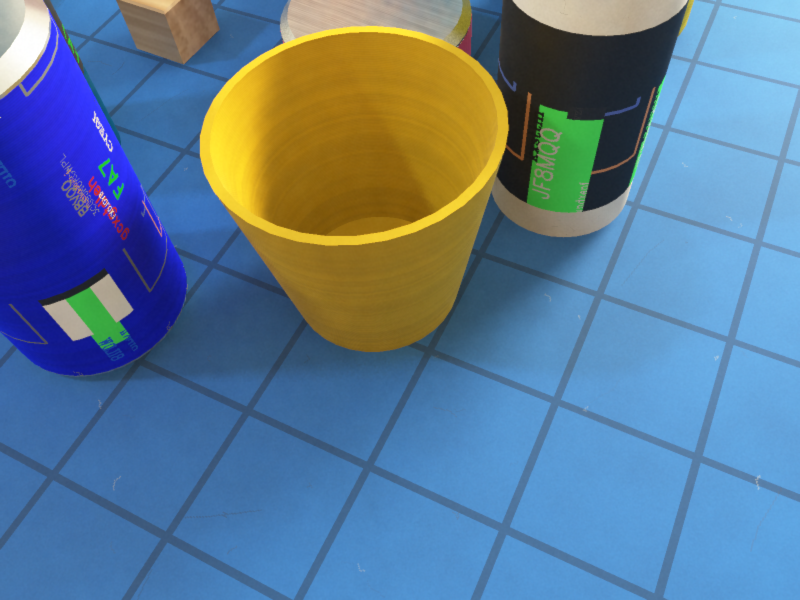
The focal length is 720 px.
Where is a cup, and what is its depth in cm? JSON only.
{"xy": [357, 172], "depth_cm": 27.2}
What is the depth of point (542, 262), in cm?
27.7
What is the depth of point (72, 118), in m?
0.191
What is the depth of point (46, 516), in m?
0.233
